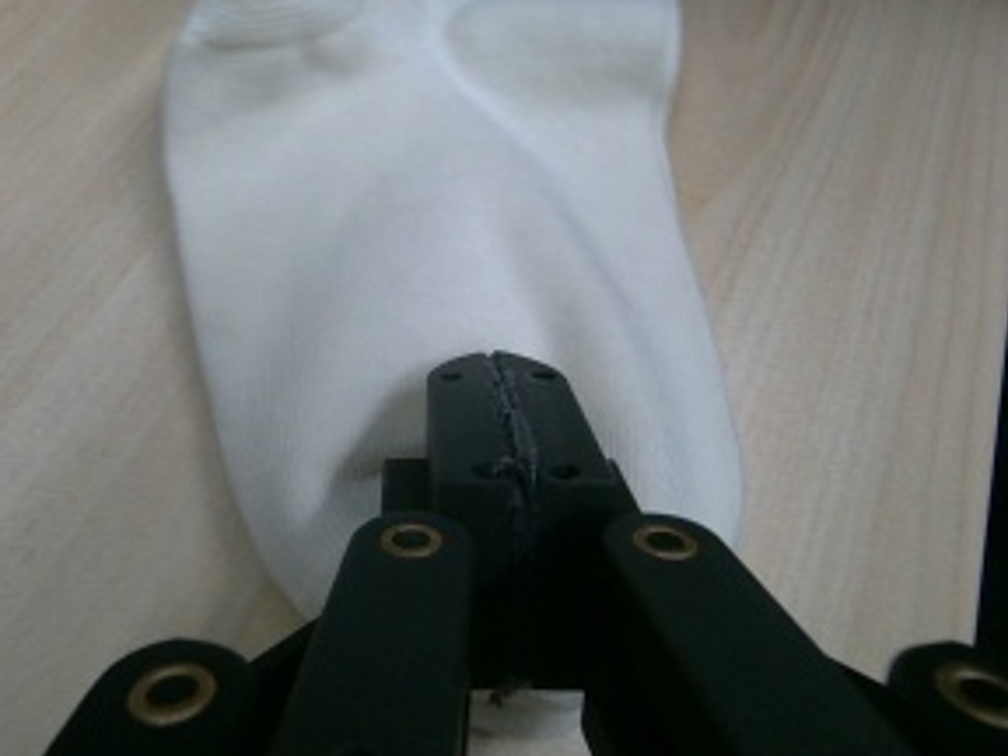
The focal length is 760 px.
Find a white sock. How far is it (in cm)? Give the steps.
Pixel: (421, 89)
Edges: (191, 291), (677, 225)
Span in pixels = sqrt((677 - 191)^2 + (291 - 225)^2) = 490 px
Actual span: about 7.6 cm
Depth = focal length * actual span / span in pixels = 760 * 7.6 / 490 = 11.8 cm
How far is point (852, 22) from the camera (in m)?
0.176
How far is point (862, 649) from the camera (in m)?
0.117
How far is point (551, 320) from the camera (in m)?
0.101
